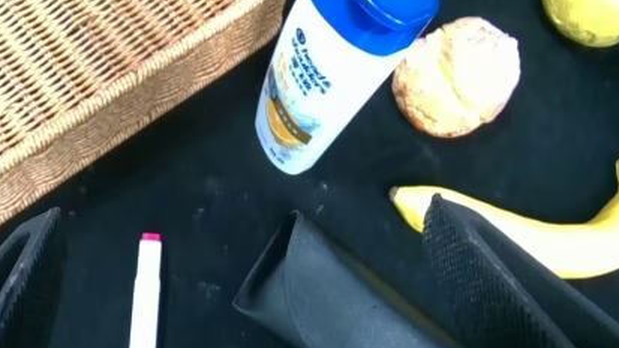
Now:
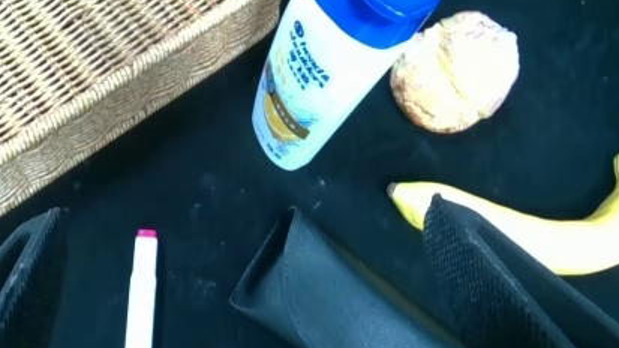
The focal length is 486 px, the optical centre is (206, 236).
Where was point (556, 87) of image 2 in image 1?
[558, 92]
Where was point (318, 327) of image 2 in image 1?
[320, 330]
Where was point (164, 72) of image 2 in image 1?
[168, 78]
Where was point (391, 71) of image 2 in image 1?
[393, 76]
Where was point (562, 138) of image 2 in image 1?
[564, 142]
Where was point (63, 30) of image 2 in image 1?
[69, 37]
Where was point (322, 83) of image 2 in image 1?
[324, 89]
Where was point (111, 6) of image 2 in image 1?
[116, 13]
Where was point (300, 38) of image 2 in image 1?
[302, 45]
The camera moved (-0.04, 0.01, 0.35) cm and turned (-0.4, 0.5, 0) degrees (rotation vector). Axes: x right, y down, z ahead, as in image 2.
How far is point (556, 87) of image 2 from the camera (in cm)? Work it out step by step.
In image 1: (558, 92)
Lens distortion: small
Without the rotation = (558, 92) rotated by (0.4, -0.5, 0) degrees = (552, 89)
Disparity in x = 552 - 556 = -4 px, too small to triangulate
Depth by eye: about 36.1 cm
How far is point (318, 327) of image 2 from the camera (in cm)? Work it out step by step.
In image 1: (320, 330)
Lens distortion: small
Without the rotation = (320, 330) rotated by (0.4, -0.5, 0) degrees = (315, 326)
Disparity in x = 315 - 318 = -3 px, too small to triangulate
Depth by eye: about 27.8 cm
